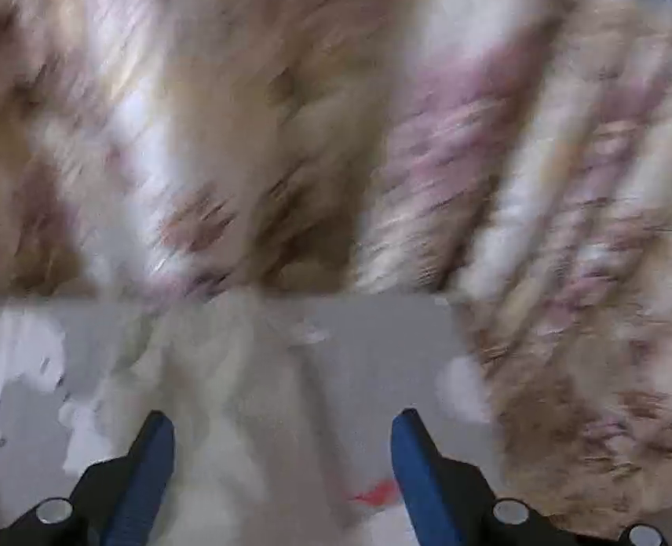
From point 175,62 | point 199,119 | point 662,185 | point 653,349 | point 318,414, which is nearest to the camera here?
point 175,62

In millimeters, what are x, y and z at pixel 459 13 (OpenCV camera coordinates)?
(69, -138, 226)

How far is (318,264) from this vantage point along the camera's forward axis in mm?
500

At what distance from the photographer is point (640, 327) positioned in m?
0.48

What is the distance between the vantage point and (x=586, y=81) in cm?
25.3

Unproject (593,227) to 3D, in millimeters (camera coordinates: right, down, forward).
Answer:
(223, -40, 373)

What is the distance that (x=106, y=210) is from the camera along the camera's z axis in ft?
1.12

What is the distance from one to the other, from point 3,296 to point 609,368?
2.248 feet

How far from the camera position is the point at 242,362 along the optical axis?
30.2 cm

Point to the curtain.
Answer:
(631, 263)

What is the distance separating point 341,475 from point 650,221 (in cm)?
33.8

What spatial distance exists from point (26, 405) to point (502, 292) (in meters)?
0.38

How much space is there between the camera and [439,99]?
0.26 m

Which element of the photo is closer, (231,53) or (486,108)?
(231,53)

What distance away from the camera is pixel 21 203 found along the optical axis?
13.97 inches

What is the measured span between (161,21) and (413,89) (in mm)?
152

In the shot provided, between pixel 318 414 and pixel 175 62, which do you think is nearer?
pixel 175 62

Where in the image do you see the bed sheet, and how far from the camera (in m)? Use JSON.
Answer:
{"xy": [380, 356], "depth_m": 0.321}

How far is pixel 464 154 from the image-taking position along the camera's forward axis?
278 mm
